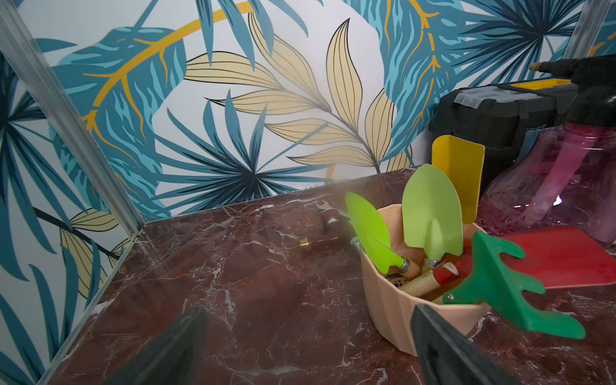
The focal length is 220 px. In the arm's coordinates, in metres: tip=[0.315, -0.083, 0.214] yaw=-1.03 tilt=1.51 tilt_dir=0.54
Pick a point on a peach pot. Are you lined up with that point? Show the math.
Peach pot: at (393, 300)
Where the gripper would land, going straight down: below the image
Error right in the image ≈ 0.074 m
Error up in the image ≈ 0.069 m
Image right, in the arm's axes = (cos(yaw), sin(yaw)) = (cos(-1.03), sin(-1.03)) = (0.515, -0.857)
Image up, in the arm's axes = (-sin(yaw), cos(yaw)) = (0.857, 0.515)
Move = error right × image right + error up × image up = 0.074 × (0.515, -0.857) + 0.069 × (0.857, 0.515) = (0.097, -0.028) m
Goal = tip + move = (0.315, -0.083) + (0.097, -0.028) = (0.412, -0.111) m
Distance to move = √(0.097² + (-0.028)²) = 0.101 m
Lined up (within 0.02 m)? 0.101 ≥ 0.02, so no
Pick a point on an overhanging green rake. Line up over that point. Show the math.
Overhanging green rake: at (506, 286)
Where the gripper would land, going straight down: below the image
Error right in the image ≈ 0.141 m
Error up in the image ≈ 0.044 m
Image right, in the arm's axes = (cos(yaw), sin(yaw)) = (cos(-1.03), sin(-1.03)) = (0.515, -0.857)
Image up, in the arm's axes = (-sin(yaw), cos(yaw)) = (0.857, 0.515)
Move = error right × image right + error up × image up = 0.141 × (0.515, -0.857) + 0.044 × (0.857, 0.515) = (0.110, -0.098) m
Goal = tip + move = (0.315, -0.083) + (0.110, -0.098) = (0.425, -0.181) m
Distance to move = √(0.110² + (-0.098)²) = 0.147 m
Already lined up (within 0.02 m)? 0.147 ≥ 0.02, so no
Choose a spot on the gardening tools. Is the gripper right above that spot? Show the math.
Gardening tools: at (432, 213)
Where the gripper would land, going straight down: below the image
Error right in the image ≈ 0.147 m
Error up in the image ≈ 0.155 m
Image right, in the arm's axes = (cos(yaw), sin(yaw)) = (cos(-1.03), sin(-1.03)) = (0.515, -0.857)
Image up, in the arm's axes = (-sin(yaw), cos(yaw)) = (0.857, 0.515)
Move = error right × image right + error up × image up = 0.147 × (0.515, -0.857) + 0.155 × (0.857, 0.515) = (0.209, -0.046) m
Goal = tip + move = (0.315, -0.083) + (0.209, -0.046) = (0.524, -0.129) m
Distance to move = √(0.209² + (-0.046)²) = 0.214 m
Lined up (within 0.02 m)? 0.214 ≥ 0.02, so no
